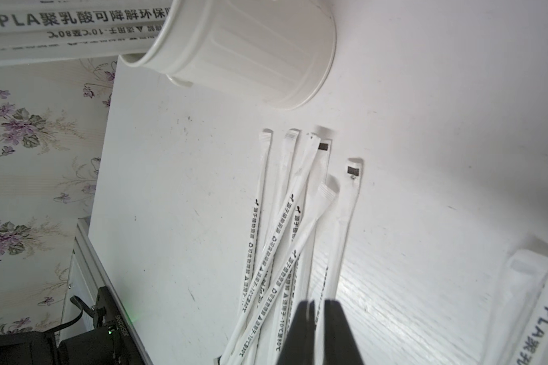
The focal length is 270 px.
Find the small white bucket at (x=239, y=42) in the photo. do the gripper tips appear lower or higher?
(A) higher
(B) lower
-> (B)
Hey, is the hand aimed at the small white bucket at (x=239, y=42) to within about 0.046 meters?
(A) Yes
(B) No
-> (B)
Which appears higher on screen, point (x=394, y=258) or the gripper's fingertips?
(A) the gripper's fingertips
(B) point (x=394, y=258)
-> (B)
